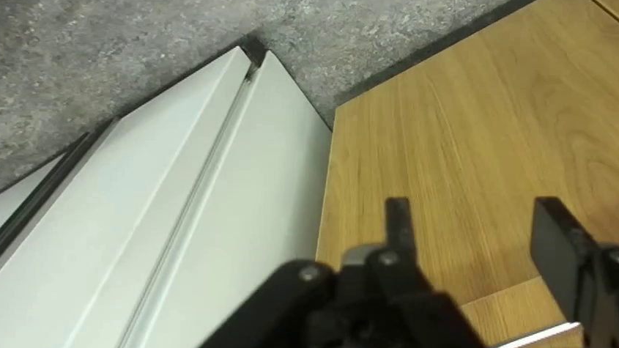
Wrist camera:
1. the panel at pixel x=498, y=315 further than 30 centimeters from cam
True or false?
true
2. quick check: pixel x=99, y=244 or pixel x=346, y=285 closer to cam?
pixel x=346, y=285
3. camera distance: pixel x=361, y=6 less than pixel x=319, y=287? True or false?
false
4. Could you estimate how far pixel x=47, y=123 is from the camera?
126.9 centimeters
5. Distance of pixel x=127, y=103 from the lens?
120.9 centimeters
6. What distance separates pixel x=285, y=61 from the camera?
110.6 centimeters
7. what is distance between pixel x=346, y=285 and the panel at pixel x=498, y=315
34.3 centimeters
